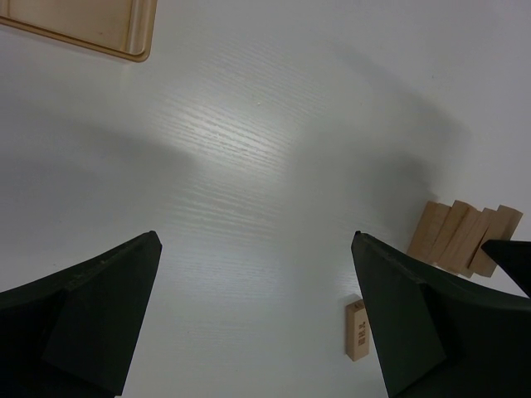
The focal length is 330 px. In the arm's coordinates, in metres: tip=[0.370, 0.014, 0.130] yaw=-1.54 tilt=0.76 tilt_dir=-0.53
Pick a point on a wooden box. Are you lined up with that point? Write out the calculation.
Wooden box: pixel (91, 25)
Going straight down, the gripper lands at: (189, 189)
Offset right in the picture ≈ -0.055 m
Offset up in the picture ≈ 0.112 m
Picture right, in the arm's axes = (cos(yaw), sin(yaw)) = (cos(-1.54), sin(-1.54)) = (0.031, -1.000)
Picture up, in the arm's axes = (-sin(yaw), cos(yaw)) = (1.000, 0.031)
Move = offset right · picture right + offset up · picture up = -0.055 · (0.031, -1.000) + 0.112 · (1.000, 0.031) = (0.110, 0.058) m
Goal = tip + move = (0.370, 0.014) + (0.110, 0.058) = (0.480, 0.072) m
Distance to move = √(0.110² + 0.058²) = 0.124 m
Lined up (within 0.02 m)? 0.124 ≥ 0.02, so no
